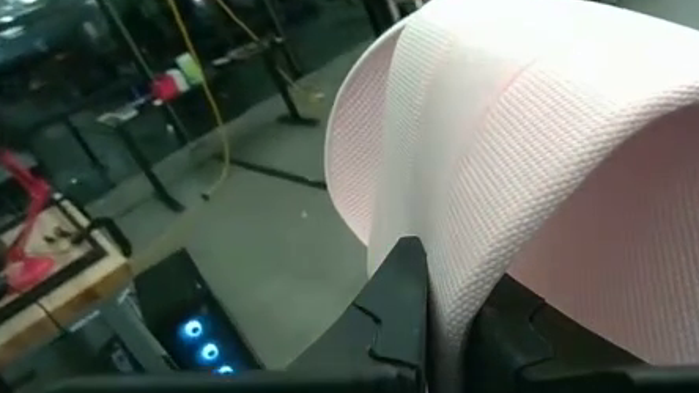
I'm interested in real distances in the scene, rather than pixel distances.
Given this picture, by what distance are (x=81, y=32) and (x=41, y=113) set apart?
0.734m

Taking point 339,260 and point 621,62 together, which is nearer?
point 621,62

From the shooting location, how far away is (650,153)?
11.2cm

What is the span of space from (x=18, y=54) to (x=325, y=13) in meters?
2.653

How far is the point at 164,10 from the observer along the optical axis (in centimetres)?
451.3

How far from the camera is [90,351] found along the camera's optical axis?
2.236 meters

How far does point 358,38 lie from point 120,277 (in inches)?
173.50

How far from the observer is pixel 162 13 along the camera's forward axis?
177.55 inches

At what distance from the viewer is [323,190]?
3.305 metres

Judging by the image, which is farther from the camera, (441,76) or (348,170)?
(348,170)

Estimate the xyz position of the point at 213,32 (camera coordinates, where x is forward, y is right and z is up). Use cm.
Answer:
(470.6, -122.7, 150.3)

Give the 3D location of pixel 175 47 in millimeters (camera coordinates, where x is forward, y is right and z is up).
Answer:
(4577, -1517, 1314)

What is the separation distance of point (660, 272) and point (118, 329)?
5.555ft

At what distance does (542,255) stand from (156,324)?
1.852 metres

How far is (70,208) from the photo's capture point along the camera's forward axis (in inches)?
79.82

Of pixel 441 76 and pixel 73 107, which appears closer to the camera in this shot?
pixel 441 76

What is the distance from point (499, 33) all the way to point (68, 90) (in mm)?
4889

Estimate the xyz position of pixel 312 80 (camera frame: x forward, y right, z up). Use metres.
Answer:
(5.260, -0.366, 1.192)

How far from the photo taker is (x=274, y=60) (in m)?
4.714

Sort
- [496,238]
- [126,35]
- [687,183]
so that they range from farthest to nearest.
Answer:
1. [126,35]
2. [687,183]
3. [496,238]

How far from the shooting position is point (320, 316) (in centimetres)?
226.6

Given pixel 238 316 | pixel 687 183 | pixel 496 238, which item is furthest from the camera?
pixel 238 316

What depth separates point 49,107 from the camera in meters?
4.305
